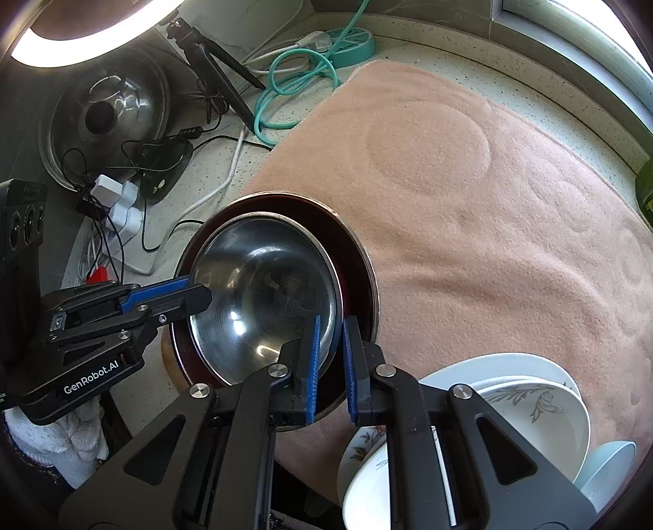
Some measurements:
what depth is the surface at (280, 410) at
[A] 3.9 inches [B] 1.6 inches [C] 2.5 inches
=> C
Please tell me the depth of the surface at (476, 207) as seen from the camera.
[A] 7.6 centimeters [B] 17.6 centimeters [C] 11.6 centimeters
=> B
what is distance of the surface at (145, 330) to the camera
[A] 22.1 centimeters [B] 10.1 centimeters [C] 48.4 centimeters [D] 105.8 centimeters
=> B
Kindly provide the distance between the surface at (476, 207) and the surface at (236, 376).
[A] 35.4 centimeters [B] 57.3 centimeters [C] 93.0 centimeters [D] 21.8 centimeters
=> D
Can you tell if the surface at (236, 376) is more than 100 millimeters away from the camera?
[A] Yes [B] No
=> A
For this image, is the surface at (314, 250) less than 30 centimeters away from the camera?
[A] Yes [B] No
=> A
